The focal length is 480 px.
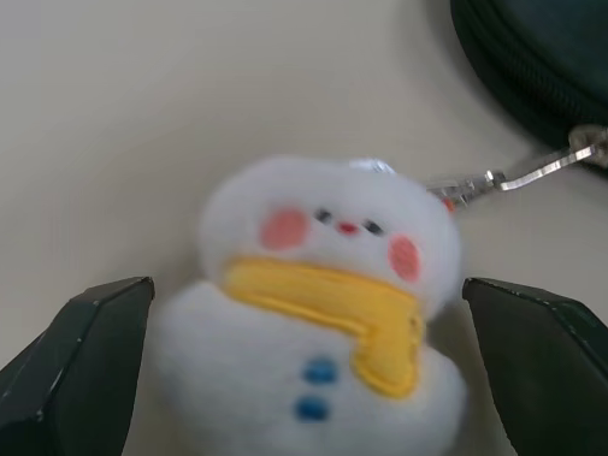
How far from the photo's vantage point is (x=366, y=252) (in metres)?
0.09

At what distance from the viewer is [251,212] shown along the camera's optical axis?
9.9 cm

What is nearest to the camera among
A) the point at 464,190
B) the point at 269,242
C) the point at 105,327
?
the point at 105,327

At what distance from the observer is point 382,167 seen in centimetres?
13.2

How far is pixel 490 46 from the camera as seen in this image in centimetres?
14.8

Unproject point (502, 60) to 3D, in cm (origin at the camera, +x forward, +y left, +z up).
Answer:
(14.5, -5.7, 4.8)

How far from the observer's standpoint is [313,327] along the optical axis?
8.7cm

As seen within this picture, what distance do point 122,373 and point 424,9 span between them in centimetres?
15.2

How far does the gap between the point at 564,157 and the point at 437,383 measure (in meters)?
0.07

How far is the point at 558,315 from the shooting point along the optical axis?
0.244ft

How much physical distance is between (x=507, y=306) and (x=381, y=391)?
28 millimetres

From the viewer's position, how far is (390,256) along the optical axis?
0.10m

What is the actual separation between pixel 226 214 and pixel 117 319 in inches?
1.31

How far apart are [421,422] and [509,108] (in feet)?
0.33

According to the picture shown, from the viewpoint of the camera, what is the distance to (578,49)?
0.461ft

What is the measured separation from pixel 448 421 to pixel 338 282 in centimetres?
3.3

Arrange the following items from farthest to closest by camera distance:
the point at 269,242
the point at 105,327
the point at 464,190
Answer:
the point at 464,190, the point at 269,242, the point at 105,327

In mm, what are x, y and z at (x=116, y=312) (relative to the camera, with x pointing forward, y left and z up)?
(78, 31, -14)

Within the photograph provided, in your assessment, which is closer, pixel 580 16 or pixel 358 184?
pixel 358 184

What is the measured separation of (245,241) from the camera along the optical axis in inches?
3.81

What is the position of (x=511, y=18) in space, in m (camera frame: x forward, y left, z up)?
(0.148, -0.061, 0.062)

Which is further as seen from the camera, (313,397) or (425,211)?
(425,211)

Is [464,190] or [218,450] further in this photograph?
[464,190]
